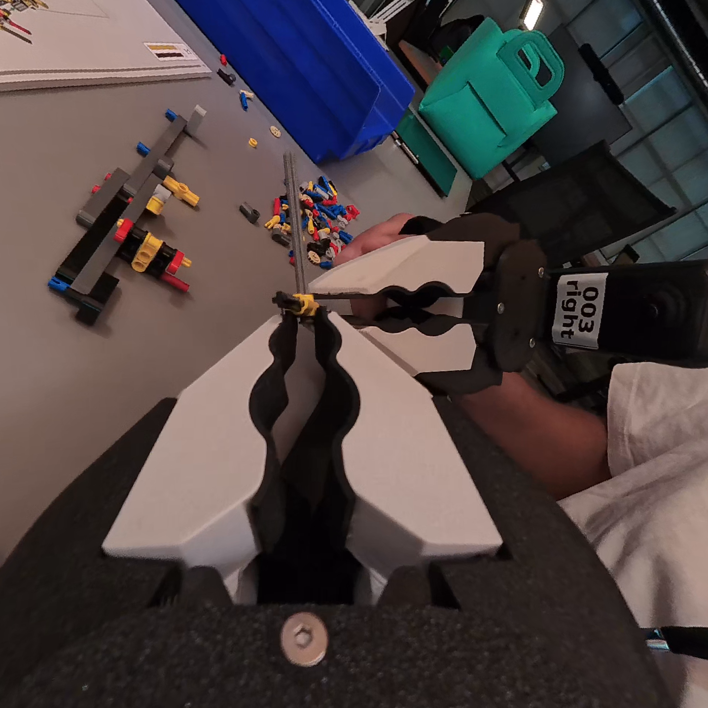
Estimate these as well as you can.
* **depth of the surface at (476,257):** 8.1 inches
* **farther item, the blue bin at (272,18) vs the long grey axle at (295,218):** The blue bin
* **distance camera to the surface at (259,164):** 14.3 inches
